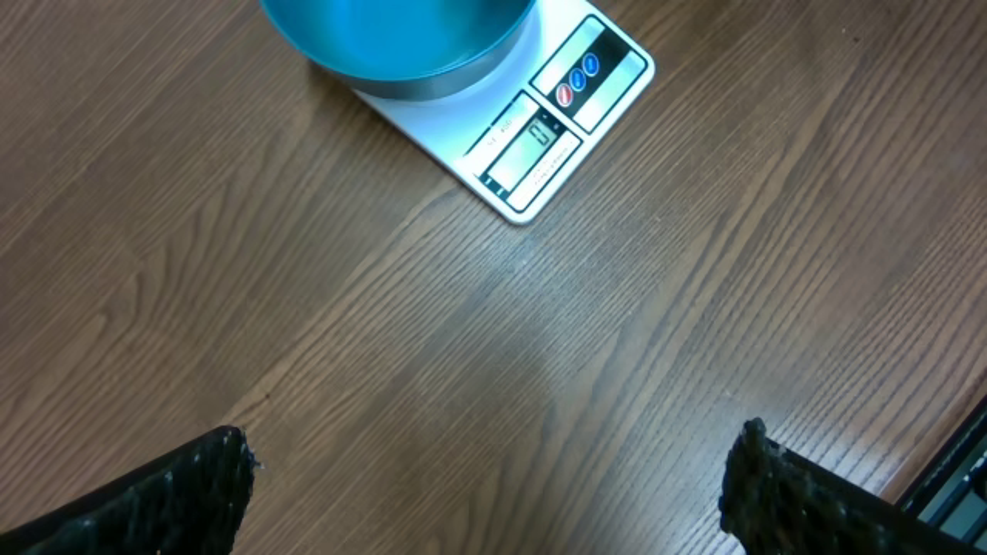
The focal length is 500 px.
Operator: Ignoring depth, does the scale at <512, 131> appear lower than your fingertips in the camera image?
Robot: no
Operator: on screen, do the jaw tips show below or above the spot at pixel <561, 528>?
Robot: above
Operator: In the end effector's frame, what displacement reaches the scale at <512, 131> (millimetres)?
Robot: right: 12, then up: 12, then forward: 279
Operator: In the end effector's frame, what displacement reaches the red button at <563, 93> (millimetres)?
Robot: right: 46, then up: 35, then forward: 294
